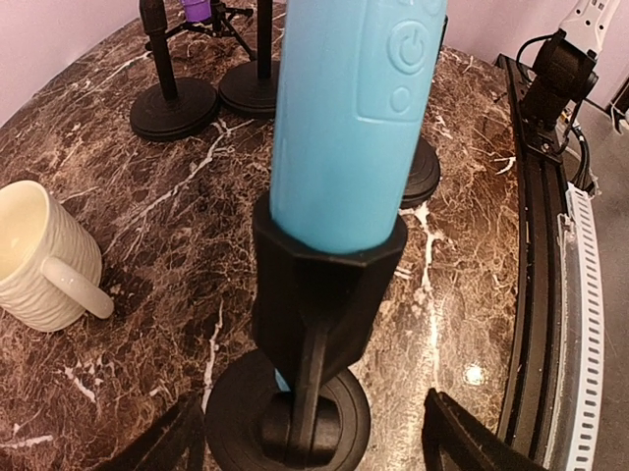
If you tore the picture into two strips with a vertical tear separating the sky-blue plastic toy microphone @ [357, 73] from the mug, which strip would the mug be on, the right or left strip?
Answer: Left
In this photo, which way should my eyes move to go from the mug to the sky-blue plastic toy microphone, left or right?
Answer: Right
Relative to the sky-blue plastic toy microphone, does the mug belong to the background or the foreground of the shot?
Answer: The background
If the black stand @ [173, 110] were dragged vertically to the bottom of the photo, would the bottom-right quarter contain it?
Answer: No
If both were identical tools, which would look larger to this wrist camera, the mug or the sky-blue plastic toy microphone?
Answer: The sky-blue plastic toy microphone
